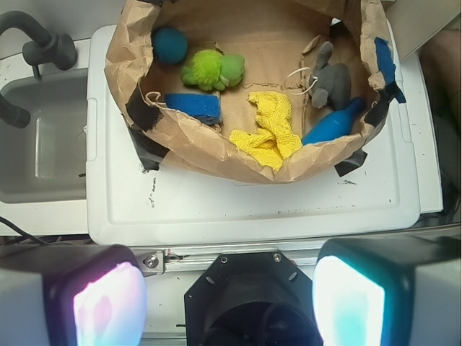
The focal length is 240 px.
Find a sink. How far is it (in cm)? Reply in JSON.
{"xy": [40, 144], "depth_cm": 39.6}
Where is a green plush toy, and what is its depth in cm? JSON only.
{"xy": [213, 70], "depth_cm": 26.2}
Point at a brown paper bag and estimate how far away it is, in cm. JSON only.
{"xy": [210, 148], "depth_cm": 16.8}
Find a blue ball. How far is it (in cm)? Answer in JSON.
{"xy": [170, 45], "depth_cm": 27.1}
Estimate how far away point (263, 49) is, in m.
0.299
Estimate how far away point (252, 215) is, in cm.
28.3
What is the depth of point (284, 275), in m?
0.259
